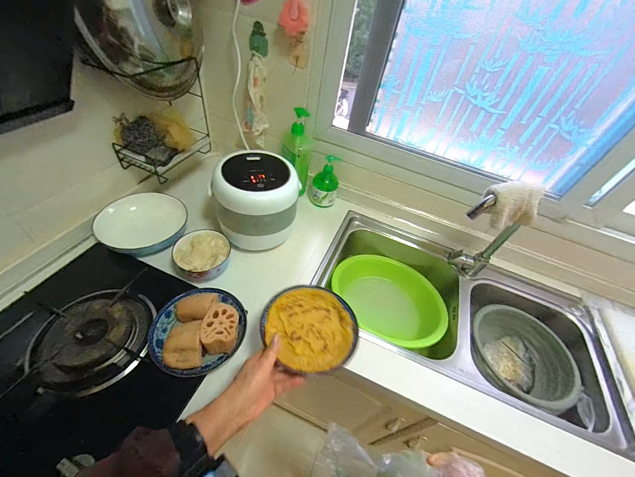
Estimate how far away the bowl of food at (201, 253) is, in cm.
62.3
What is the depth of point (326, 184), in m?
0.81
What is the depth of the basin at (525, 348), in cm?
73.2
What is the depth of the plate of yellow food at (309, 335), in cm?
48.6
